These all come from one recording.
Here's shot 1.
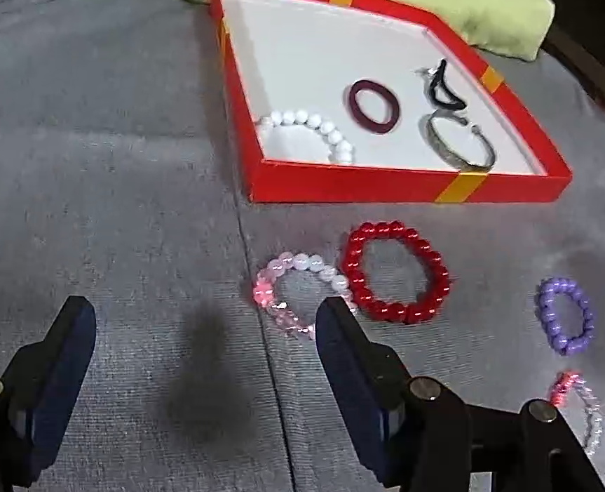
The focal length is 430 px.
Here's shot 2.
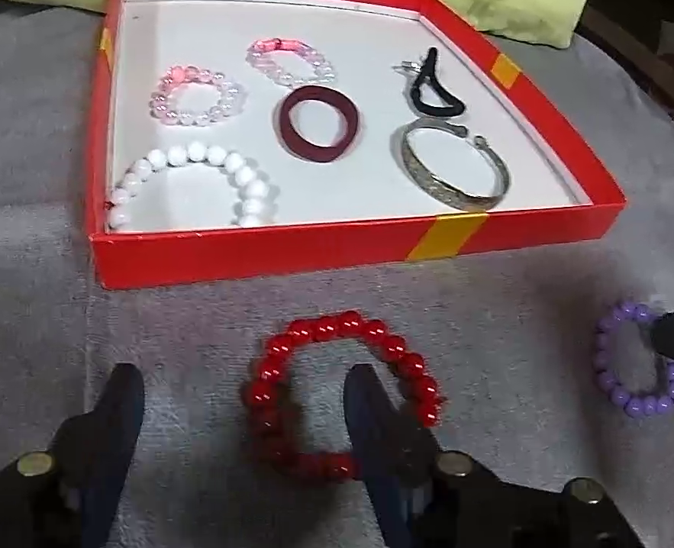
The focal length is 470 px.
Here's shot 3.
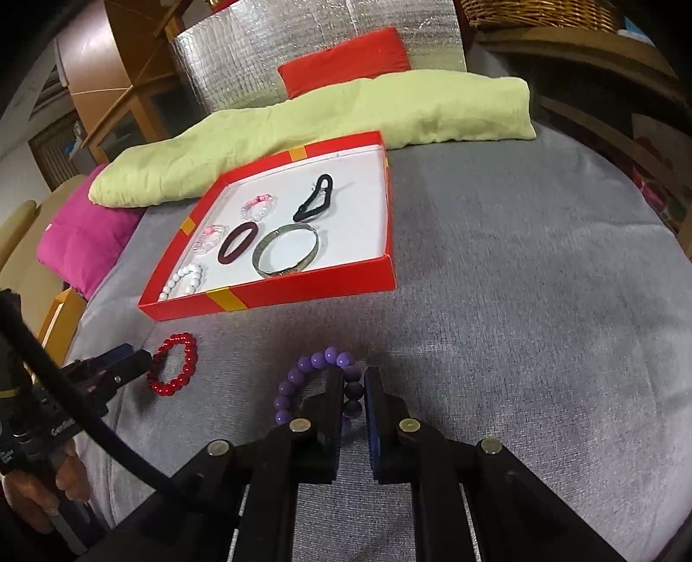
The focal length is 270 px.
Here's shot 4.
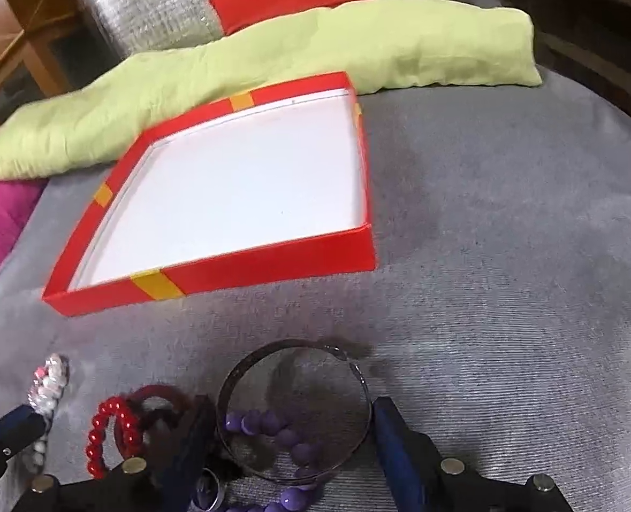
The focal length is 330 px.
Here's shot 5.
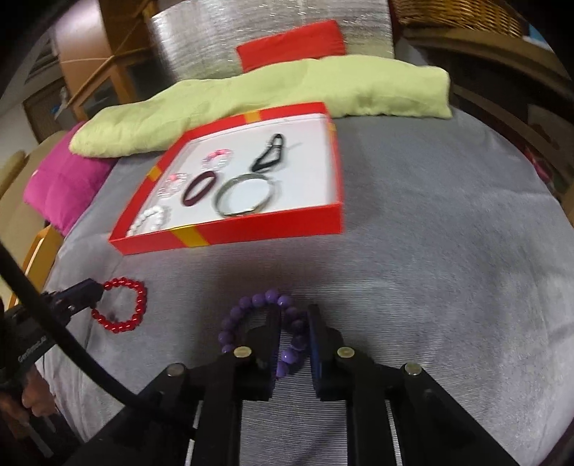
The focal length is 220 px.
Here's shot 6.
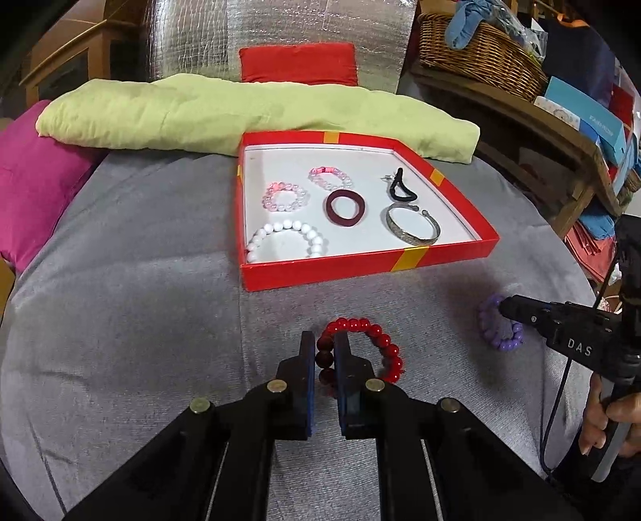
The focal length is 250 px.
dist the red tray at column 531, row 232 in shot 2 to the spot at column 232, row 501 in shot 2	17.1 cm
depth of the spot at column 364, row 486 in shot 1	15.4 cm
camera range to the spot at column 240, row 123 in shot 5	33.2 cm
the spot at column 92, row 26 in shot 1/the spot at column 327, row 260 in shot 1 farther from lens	the spot at column 92, row 26 in shot 1
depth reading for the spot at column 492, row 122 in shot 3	27.8 cm
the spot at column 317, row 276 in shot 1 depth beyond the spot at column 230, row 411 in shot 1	5.1 cm
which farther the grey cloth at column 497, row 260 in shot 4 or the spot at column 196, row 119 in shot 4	the spot at column 196, row 119 in shot 4
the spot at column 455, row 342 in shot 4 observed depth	13.3 cm
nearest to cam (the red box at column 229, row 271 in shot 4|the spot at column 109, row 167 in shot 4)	the red box at column 229, row 271 in shot 4
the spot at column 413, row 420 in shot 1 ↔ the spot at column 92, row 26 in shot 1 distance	34.1 cm
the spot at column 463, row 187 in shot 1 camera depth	25.9 cm
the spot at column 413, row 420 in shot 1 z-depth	8.1 cm
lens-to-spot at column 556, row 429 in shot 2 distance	16.3 cm
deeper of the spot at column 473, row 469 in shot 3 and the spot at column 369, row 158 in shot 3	the spot at column 369, row 158 in shot 3
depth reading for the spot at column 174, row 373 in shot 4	15.4 cm
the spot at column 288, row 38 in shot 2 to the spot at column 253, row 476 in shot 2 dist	26.8 cm
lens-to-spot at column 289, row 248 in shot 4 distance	15.9 cm
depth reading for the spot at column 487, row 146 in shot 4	23.6 cm
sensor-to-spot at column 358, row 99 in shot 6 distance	39.6 cm
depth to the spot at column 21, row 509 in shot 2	5.7 cm
